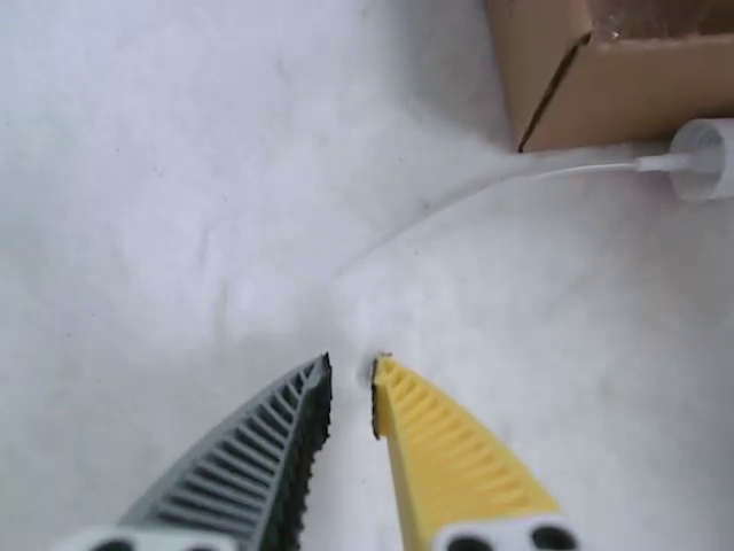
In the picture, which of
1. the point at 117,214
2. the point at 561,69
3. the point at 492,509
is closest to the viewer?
the point at 492,509

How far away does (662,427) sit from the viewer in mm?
158

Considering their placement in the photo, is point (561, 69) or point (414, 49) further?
point (414, 49)

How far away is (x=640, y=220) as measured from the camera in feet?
0.56

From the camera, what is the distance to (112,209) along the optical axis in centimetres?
17.7

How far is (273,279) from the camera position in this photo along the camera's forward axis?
6.70 inches

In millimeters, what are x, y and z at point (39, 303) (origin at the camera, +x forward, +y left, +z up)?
(170, 108, -8)

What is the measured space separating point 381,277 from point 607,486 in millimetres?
92

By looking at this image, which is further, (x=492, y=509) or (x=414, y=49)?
(x=414, y=49)

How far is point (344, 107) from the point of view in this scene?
183mm

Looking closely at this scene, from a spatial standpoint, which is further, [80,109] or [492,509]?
[80,109]

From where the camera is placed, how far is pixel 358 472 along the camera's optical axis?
0.16 metres

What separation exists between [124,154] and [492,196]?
0.13 meters

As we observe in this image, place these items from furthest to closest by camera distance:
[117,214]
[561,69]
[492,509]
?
[117,214] → [561,69] → [492,509]

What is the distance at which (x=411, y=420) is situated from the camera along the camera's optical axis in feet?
0.39

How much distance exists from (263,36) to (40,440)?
15.5 cm

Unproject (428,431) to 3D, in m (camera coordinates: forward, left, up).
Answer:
(0.114, -0.013, -0.034)

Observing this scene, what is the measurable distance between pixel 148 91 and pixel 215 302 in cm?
8.3

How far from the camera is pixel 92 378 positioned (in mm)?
164

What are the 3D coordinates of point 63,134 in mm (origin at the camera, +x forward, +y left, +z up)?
(184, 108, 51)

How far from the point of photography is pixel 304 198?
176mm

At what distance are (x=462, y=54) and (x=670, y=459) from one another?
0.490 feet

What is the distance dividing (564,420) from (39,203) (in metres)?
0.19
